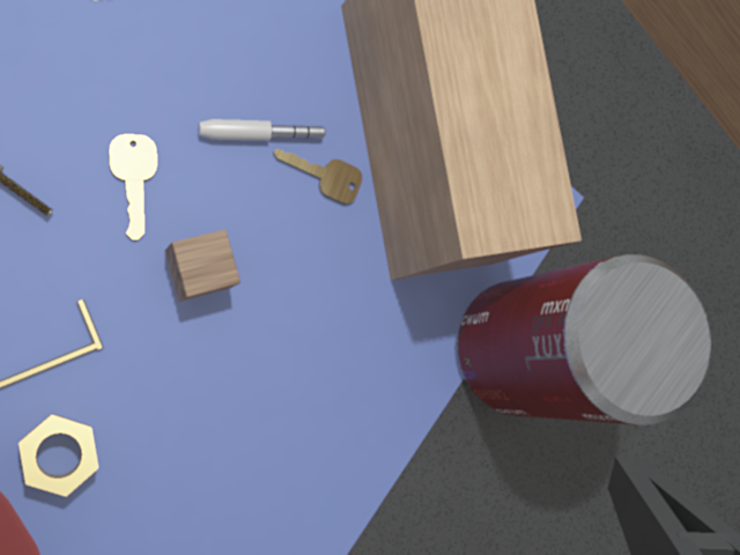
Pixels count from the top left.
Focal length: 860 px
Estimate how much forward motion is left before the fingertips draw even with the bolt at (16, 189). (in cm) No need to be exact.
about 29 centimetres
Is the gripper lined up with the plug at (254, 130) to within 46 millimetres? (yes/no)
no
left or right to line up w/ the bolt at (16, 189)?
left
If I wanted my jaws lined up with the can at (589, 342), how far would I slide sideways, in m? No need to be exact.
right: 0.12 metres
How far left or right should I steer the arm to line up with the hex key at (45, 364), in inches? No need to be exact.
left: 5 inches
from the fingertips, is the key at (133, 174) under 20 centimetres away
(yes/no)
no
